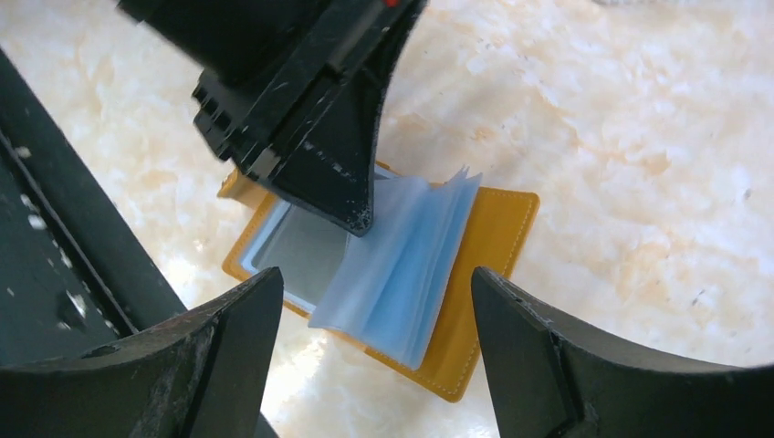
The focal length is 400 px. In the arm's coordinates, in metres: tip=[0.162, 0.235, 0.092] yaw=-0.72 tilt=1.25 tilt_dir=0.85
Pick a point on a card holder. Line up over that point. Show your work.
Card holder: at (283, 227)
Spot straight below the gripper: (376, 300)
Gap right in the picture ≈ -0.055 m
Gap up in the picture ≈ 0.046 m
Picture right, in the arm's axes = (cos(yaw), sin(yaw)) = (cos(-0.72), sin(-0.72)) = (0.752, -0.659)
Picture up, in the arm's axes = (-sin(yaw), cos(yaw)) = (0.659, 0.752)
Move = gap right × picture right + gap up × picture up = -0.055 × (0.752, -0.659) + 0.046 × (0.659, 0.752) = (-0.011, 0.071) m
Goal = tip + move = (0.162, 0.235) + (-0.011, 0.071) = (0.151, 0.306) m
Length of the move = √((-0.011)² + 0.071²) = 0.072 m
Already lined up (within 0.02 m)? 0.072 ≥ 0.02, so no
